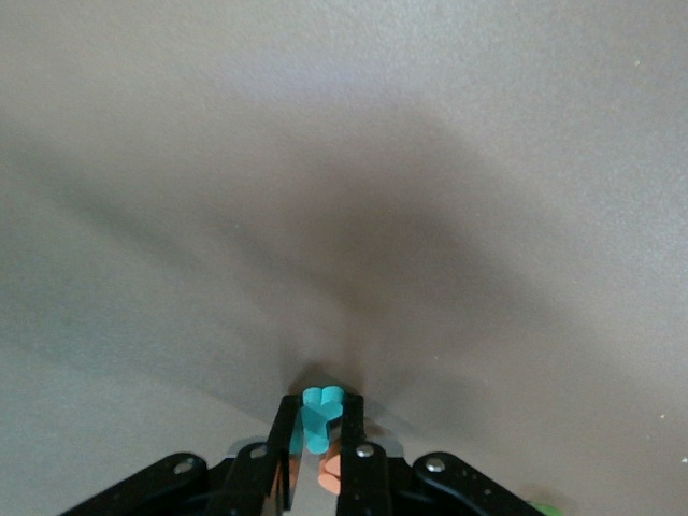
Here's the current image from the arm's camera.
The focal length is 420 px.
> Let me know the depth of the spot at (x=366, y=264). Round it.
13cm from the camera.
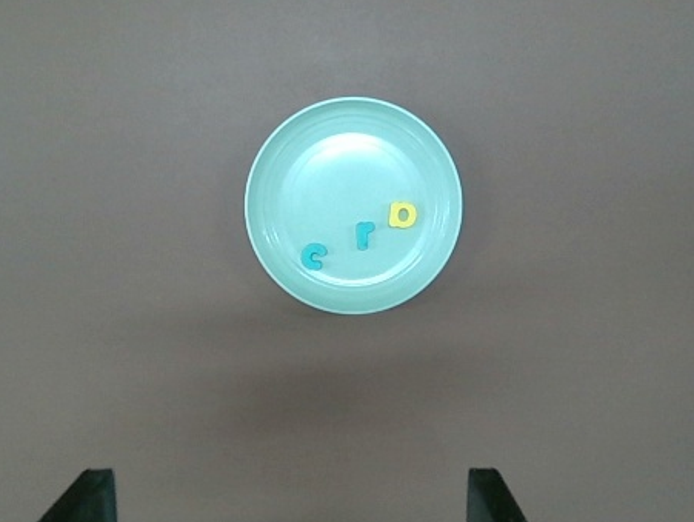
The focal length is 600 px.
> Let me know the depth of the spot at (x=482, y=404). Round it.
60cm from the camera.
